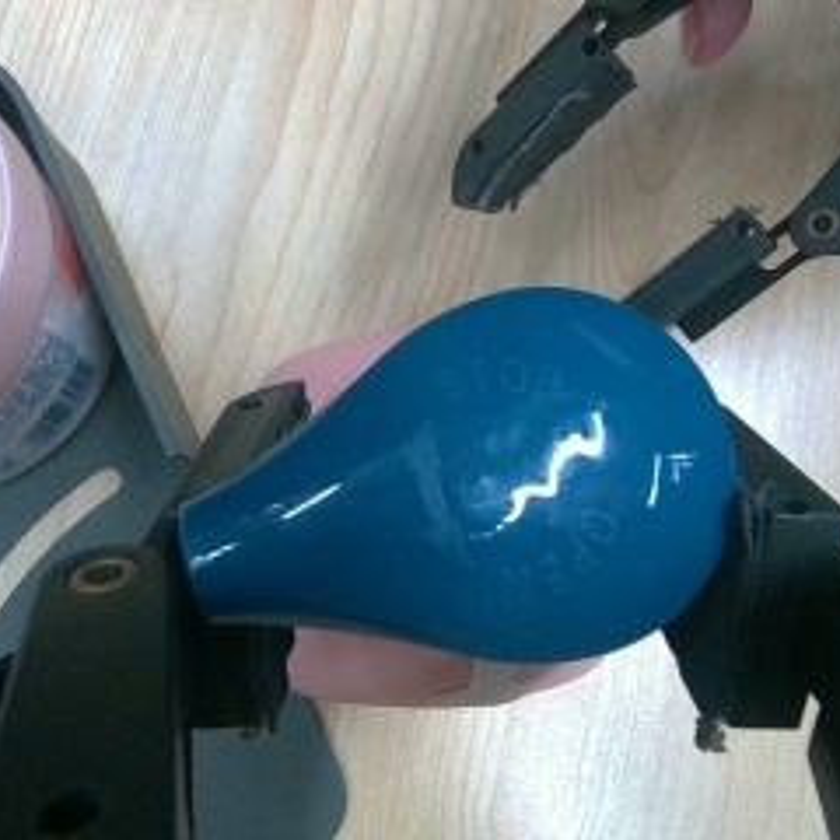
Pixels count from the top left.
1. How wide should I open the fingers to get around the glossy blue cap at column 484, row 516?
A gripper closing on the glossy blue cap at column 484, row 516 needs an opening of about 4.5 cm.
